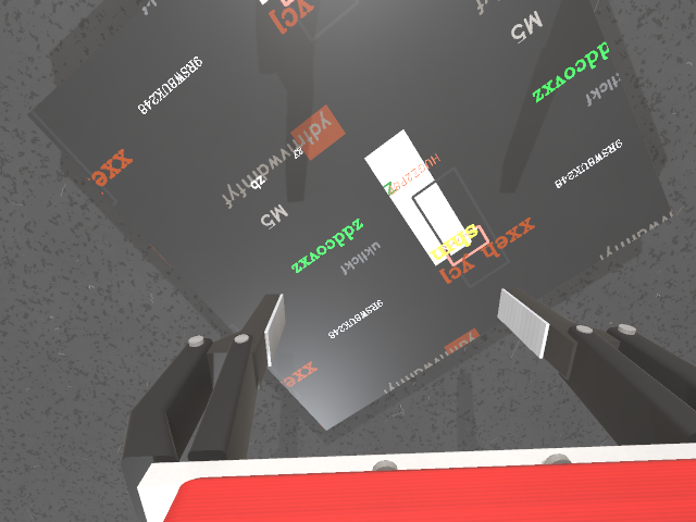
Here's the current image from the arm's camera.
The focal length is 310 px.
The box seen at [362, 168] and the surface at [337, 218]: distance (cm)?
They're about 3.0 centimeters apart.

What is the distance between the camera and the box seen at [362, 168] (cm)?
About 16.9 centimeters.

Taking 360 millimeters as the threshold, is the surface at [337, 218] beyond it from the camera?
nope

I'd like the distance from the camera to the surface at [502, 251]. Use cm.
About 18.6 centimeters from the camera.

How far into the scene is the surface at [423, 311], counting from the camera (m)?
I'd say 0.195 meters.

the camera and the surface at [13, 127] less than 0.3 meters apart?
yep

